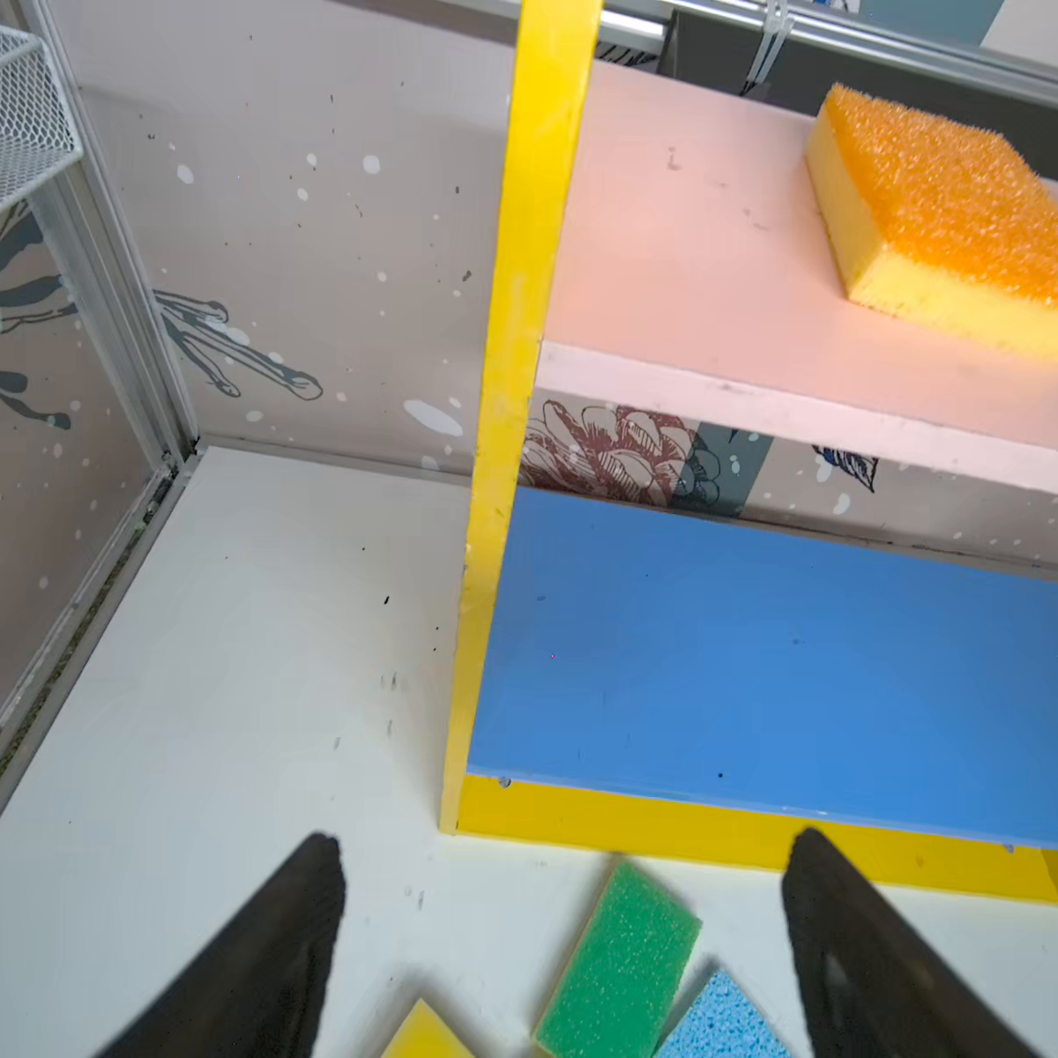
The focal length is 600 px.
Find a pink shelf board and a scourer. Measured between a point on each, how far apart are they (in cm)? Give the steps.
Pink shelf board: pixel (706, 321), depth ≈ 14.8 cm
Scourer: pixel (618, 986), depth ≈ 38.6 cm
Offset across the image ≈ 33.0 cm
Depth offset = 38.6 - 14.8 = 23.8 cm
Straight-line distance = √(offset across the image² + depth offset²) = √(33.0² + 23.8²) = 40.7 cm
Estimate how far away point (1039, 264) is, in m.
0.157
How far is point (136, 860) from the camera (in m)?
0.396
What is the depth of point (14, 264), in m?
0.434
